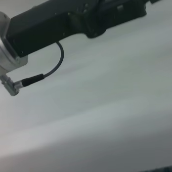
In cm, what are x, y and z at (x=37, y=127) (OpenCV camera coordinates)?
(-6.5, 5.6, 40.4)

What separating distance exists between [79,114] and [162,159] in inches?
4.77

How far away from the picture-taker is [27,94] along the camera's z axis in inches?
17.44

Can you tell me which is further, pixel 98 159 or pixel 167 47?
pixel 167 47

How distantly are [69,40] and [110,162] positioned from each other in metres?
0.223

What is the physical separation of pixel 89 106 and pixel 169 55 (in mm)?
140

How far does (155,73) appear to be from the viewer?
0.418 meters

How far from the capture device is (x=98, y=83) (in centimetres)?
42.9

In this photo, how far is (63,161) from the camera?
36.7 cm

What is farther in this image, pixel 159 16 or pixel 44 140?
pixel 159 16

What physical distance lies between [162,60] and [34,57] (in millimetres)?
203

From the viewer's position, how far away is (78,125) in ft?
1.289

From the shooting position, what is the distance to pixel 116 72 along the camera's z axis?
433 millimetres

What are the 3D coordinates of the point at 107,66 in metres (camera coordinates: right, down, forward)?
(0.032, -0.029, 0.444)

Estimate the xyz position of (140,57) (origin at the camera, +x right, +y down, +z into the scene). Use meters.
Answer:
(0.081, -0.043, 0.443)

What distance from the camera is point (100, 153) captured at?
1.191 ft

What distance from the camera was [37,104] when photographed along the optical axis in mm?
428

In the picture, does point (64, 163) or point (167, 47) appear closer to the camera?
point (64, 163)

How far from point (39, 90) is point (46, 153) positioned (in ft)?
0.332

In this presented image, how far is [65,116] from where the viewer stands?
40.6 cm

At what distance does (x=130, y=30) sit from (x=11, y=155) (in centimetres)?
26.0
